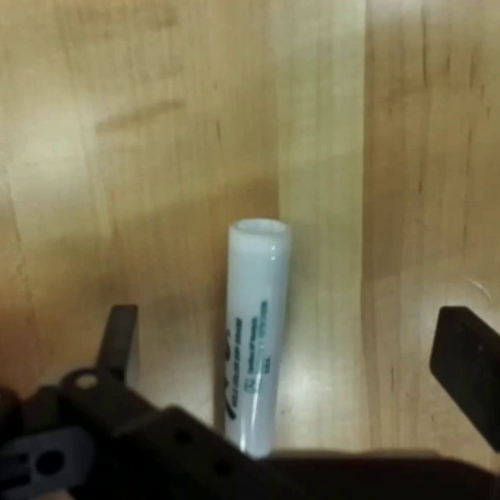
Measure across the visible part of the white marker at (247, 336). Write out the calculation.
Physical span ≈ 1.6 cm
Edges: (227, 336), (281, 338)
Span in the image = sqrt((281 - 227)^2 + (338 - 336)^2) = 54 px
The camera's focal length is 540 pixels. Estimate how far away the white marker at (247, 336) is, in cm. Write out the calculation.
Depth = focal length * physical span / span in the image = 540 * 1.6 / 54 = 16.0 cm
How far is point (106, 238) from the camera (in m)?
0.167
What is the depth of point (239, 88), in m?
0.156
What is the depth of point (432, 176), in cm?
17.0
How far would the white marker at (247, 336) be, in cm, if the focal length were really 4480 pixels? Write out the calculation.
Depth = focal length * physical span / span in the image = 4480 * 1.6 / 54 = 132.7 cm
